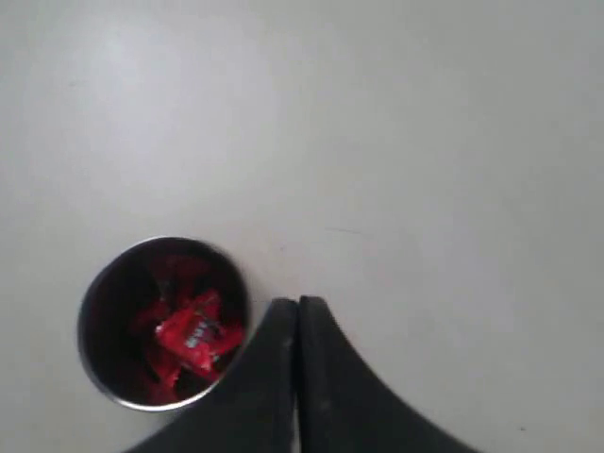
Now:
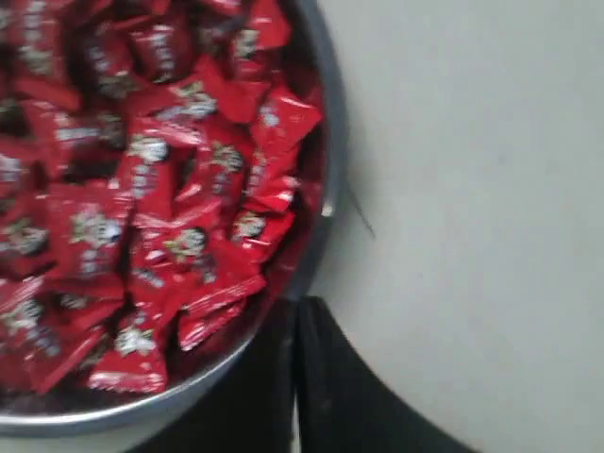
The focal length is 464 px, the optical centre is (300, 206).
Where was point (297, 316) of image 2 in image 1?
on the gripper
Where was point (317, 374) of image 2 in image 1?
on the gripper
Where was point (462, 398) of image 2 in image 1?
out of view
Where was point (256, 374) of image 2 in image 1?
on the gripper
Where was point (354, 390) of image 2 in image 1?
on the gripper
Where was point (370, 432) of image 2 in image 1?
on the gripper
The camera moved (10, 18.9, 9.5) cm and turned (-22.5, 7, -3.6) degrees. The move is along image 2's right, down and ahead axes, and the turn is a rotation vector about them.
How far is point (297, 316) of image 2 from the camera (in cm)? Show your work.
In image 1: it moves with the camera, so can't triangulate
Depth by eye ≈ 10.2 cm
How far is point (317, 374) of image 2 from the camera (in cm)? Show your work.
In image 1: it moves with the camera, so can't triangulate
Depth by eye ≈ 8.1 cm
